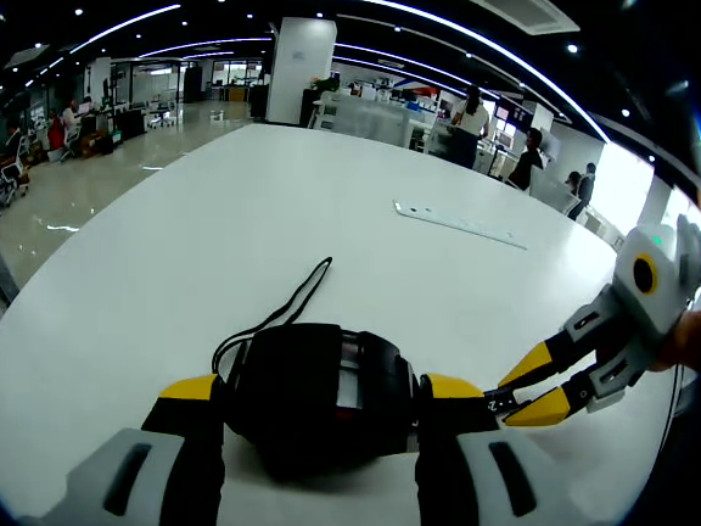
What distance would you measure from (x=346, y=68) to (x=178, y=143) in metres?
4.195

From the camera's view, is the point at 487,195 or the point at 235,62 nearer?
the point at 487,195

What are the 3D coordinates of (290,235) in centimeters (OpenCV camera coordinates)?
(-6.7, -3.1, 28.2)

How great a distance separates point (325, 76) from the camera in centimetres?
401.6

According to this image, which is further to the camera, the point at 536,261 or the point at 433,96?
the point at 433,96

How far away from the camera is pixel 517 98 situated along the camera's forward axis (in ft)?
14.085

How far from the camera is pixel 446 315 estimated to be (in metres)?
0.235

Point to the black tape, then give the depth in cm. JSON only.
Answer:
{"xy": [318, 385], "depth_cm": 7.8}

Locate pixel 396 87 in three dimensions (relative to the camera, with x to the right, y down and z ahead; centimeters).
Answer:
(115.9, -410.5, 497.2)

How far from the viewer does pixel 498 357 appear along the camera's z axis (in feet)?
0.672

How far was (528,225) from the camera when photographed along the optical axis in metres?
0.561

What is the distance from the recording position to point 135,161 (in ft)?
7.005

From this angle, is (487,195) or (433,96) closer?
(487,195)

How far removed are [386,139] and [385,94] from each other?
422.2cm

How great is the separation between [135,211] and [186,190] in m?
0.089

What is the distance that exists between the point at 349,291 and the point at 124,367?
7.88 inches

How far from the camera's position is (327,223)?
1.048ft

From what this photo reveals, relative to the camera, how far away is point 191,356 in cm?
14.5
